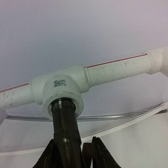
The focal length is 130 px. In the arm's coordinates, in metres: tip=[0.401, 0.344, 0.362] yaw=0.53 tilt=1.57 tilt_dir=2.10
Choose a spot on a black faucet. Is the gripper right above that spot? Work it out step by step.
Black faucet: pixel (67, 131)
Where the gripper would land: (78, 143)
Offset right in the picture ≈ -0.005 m
Offset up in the picture ≈ -0.002 m
Picture right, in the arm's axes = (cos(yaw), sin(yaw)) = (cos(0.53), sin(0.53)) = (0.863, 0.506)
Picture up, in the arm's axes = (-sin(yaw), cos(yaw)) = (-0.506, 0.863)
Move = offset right · picture right + offset up · picture up = -0.005 · (0.863, 0.506) + (-0.002) · (-0.506, 0.863) = (-0.003, -0.004) m
Goal = tip + move = (0.401, 0.344) + (-0.003, -0.004) = (0.398, 0.340) m
Length of the move = √((-0.003)² + (-0.004)²) = 0.005 m
Lined up (within 0.02 m)? 0.005 < 0.02, so yes
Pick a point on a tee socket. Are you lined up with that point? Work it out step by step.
Tee socket: pixel (61, 89)
Where the gripper would land: (78, 143)
Offset right in the picture ≈ -0.009 m
Offset up in the picture ≈ 0.034 m
Picture right, in the arm's axes = (cos(yaw), sin(yaw)) = (cos(0.53), sin(0.53)) = (0.863, 0.506)
Picture up, in the arm's axes = (-sin(yaw), cos(yaw)) = (-0.506, 0.863)
Move = offset right · picture right + offset up · picture up = -0.009 · (0.863, 0.506) + 0.034 · (-0.506, 0.863) = (-0.025, 0.025) m
Goal = tip + move = (0.401, 0.344) + (-0.025, 0.025) = (0.376, 0.369) m
Length of the move = √((-0.025)² + 0.025²) = 0.035 m
Lined up (within 0.02 m)? 0.035 ≥ 0.02, so no
